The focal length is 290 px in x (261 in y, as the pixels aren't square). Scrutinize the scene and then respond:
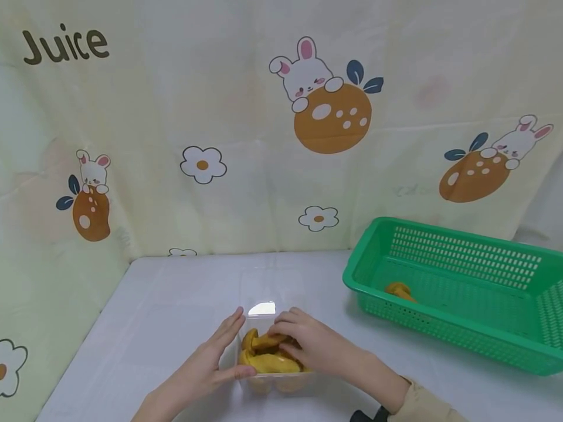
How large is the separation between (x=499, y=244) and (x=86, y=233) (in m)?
0.818

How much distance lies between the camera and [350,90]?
48.1 cm

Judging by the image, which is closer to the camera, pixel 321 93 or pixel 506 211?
pixel 321 93

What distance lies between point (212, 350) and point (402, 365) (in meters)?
0.319

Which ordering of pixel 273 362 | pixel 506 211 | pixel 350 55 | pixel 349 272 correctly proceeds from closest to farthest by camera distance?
1. pixel 273 362
2. pixel 350 55
3. pixel 349 272
4. pixel 506 211

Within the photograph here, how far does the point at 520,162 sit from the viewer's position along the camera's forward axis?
2.018 ft

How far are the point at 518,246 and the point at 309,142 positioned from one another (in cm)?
45.8

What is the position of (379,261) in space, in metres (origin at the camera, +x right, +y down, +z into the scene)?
(0.225, 0.130, 0.697)

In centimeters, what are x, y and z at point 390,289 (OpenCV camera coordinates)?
(21.0, 17.0, 58.7)

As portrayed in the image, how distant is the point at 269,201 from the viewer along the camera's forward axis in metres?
0.627

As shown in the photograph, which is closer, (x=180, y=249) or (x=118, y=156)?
(x=118, y=156)

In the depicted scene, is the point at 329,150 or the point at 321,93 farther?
the point at 329,150

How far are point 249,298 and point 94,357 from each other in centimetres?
31.2

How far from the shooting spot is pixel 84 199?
1.766 ft

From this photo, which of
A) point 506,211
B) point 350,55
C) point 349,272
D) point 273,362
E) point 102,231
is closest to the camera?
point 273,362

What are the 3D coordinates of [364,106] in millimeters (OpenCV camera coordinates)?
(137, -196, 500)

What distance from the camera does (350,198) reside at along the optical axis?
63.9cm

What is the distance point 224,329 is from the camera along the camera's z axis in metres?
0.442

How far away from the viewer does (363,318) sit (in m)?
0.569

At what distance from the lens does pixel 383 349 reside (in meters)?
0.521

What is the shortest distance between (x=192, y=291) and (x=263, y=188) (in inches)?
12.05

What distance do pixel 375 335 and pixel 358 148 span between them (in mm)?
379

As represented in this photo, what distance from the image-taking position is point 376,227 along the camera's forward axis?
25.94 inches
